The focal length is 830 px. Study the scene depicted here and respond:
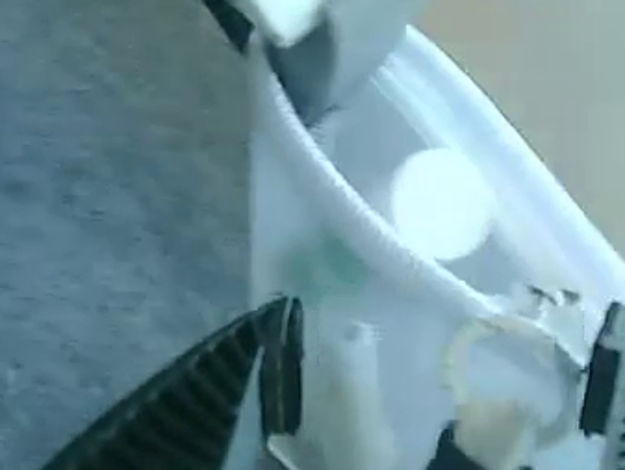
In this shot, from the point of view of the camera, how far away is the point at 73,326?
0.340 meters

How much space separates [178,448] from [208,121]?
0.410 m

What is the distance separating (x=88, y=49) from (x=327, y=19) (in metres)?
0.409

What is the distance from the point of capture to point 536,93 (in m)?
0.571

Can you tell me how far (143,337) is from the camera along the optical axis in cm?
34.9

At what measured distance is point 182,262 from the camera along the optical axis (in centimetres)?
39.2

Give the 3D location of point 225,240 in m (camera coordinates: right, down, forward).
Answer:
(-0.043, 0.003, 0.416)

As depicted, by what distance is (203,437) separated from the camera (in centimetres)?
10.1

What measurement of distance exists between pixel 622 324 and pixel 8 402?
0.237 m

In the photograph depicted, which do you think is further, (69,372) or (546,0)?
(546,0)

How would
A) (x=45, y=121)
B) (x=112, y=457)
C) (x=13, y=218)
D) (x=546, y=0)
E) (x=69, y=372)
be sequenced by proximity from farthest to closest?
(x=546, y=0)
(x=45, y=121)
(x=13, y=218)
(x=69, y=372)
(x=112, y=457)

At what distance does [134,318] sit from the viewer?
13.92 inches

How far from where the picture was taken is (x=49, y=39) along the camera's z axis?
1.635ft

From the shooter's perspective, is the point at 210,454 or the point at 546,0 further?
the point at 546,0

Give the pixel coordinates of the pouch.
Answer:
(366,275)

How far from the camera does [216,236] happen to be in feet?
1.361

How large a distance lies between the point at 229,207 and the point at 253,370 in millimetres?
326

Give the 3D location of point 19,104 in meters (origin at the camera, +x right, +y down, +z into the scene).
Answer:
(-0.150, -0.067, 0.438)
